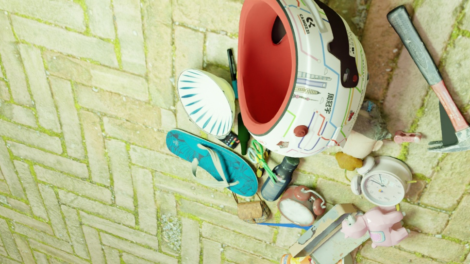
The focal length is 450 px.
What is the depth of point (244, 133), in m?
1.110
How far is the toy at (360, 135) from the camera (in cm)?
97.9
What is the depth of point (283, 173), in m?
1.128
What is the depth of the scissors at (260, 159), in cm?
114.3
